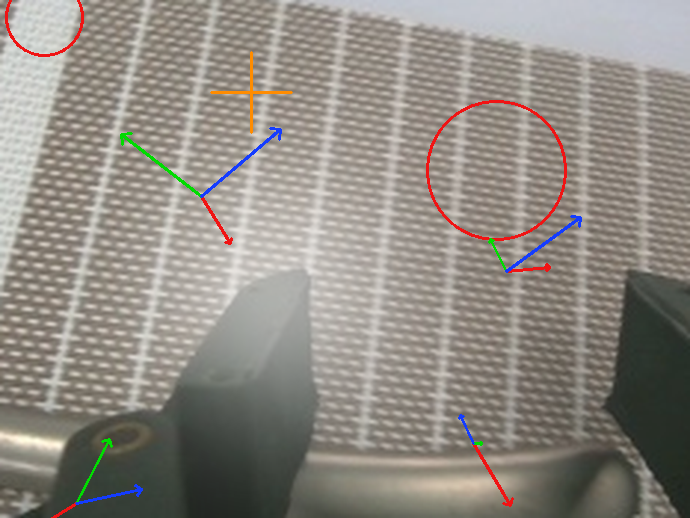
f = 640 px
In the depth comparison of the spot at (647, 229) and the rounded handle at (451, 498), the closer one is the rounded handle at (451, 498).
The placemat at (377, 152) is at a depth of 5 inches.
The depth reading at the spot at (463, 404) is 4 inches.
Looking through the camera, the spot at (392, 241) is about 5 inches away.
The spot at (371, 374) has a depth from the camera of 4 inches.
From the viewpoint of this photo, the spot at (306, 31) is 5 inches away.
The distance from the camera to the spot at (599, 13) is 5 inches.
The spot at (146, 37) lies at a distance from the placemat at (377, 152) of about 2 inches.
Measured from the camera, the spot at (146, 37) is 5 inches away.
